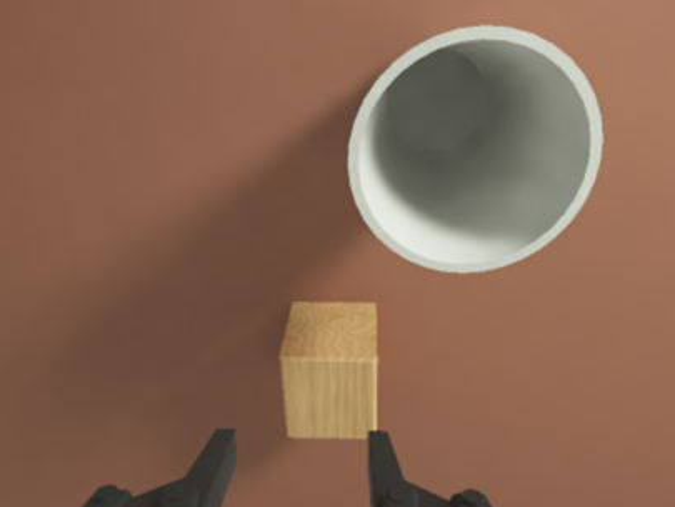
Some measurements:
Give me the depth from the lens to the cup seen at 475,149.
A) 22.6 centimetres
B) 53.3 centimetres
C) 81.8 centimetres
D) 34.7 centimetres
A
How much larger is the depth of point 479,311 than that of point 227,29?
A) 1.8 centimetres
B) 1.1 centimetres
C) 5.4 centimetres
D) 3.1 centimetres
C
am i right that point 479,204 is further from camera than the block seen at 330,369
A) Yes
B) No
B
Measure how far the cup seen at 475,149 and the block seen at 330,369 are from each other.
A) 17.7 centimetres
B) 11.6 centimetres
B
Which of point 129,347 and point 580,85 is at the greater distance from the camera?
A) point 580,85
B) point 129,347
B
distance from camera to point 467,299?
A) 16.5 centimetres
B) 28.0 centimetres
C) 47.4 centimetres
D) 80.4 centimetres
B
